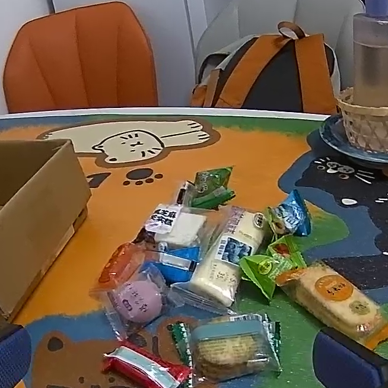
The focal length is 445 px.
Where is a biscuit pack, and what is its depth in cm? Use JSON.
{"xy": [228, 354], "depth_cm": 31.2}
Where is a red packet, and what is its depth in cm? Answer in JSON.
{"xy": [148, 369], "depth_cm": 31.6}
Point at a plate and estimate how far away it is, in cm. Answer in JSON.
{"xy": [364, 154], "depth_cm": 49.6}
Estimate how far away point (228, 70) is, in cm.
98.2
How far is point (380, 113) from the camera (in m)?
0.47
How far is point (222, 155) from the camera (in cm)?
60.7
